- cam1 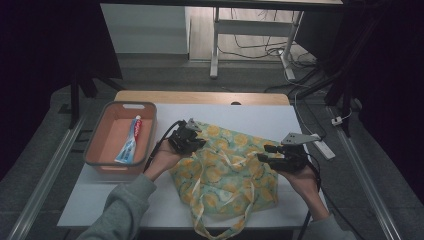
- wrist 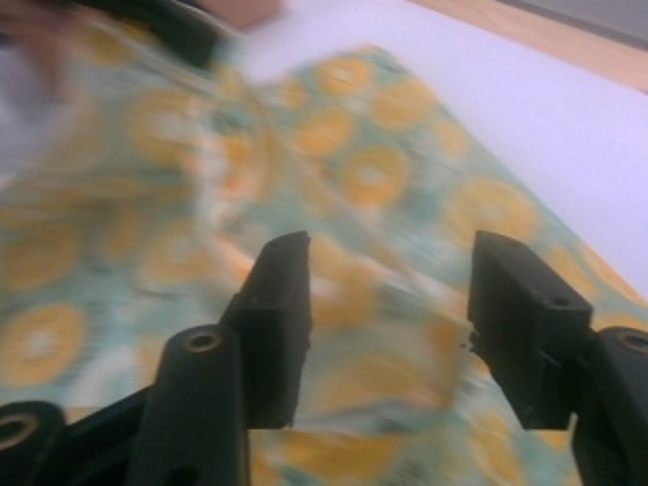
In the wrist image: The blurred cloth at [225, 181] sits 286 mm from the camera.
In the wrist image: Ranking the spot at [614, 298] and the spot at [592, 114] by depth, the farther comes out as the spot at [592, 114].
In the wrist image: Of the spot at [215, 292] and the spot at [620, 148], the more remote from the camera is the spot at [620, 148].
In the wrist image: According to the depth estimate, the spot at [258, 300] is 77 mm from the camera.
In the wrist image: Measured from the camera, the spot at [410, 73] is 321 mm away.
